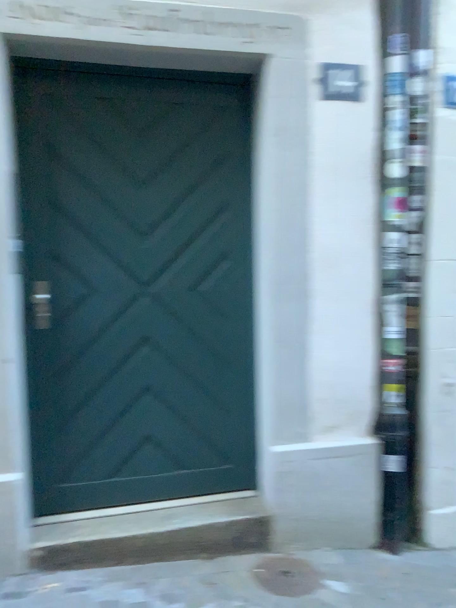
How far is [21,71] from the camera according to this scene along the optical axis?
2.15m

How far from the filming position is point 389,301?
7.66 ft

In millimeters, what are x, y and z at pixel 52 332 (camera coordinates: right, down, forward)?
(-779, 157, 2258)

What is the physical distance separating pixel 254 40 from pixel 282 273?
3.33 ft

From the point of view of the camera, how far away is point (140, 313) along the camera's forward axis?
2.37m

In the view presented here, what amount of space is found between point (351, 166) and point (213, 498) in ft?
5.55

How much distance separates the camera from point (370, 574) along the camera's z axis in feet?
7.17

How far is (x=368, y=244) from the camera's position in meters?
2.42

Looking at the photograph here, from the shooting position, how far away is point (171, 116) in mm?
2357

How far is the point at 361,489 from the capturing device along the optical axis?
235 cm

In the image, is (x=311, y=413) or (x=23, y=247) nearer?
(x=23, y=247)

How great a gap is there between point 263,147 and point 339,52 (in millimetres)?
515

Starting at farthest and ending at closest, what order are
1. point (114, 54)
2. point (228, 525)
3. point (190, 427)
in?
1. point (190, 427)
2. point (228, 525)
3. point (114, 54)

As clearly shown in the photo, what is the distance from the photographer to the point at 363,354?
2447 mm

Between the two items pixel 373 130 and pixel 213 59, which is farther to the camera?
pixel 373 130

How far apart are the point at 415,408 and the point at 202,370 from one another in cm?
102

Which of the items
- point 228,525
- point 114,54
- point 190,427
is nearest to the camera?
point 114,54

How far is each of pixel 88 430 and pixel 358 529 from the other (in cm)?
133

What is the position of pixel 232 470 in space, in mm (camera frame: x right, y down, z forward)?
(28, 847, 2482)

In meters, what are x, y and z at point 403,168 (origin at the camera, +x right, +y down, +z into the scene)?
(0.80, -0.58, 2.30)

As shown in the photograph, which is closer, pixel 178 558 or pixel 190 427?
pixel 178 558

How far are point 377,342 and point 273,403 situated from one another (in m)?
0.57

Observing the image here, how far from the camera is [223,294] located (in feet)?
7.99
